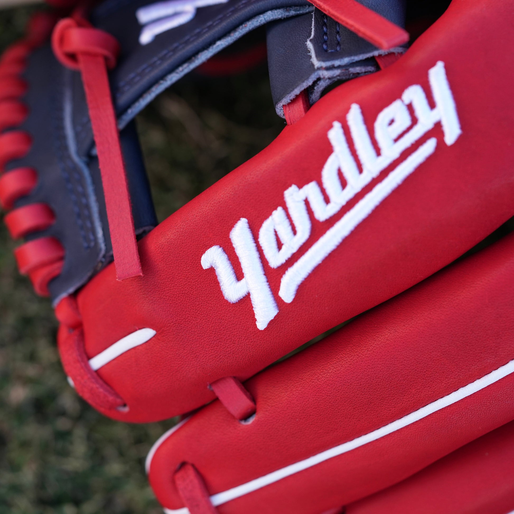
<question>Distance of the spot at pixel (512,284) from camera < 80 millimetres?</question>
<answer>no</answer>
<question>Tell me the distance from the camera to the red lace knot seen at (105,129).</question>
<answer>about 182 millimetres</answer>
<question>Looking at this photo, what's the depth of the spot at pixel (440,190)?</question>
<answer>about 159 millimetres</answer>
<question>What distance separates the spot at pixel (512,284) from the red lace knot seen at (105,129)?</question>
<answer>about 105 millimetres</answer>
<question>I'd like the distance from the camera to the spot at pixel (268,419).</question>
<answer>about 181 millimetres</answer>
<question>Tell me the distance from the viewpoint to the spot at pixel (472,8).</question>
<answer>about 157 millimetres</answer>
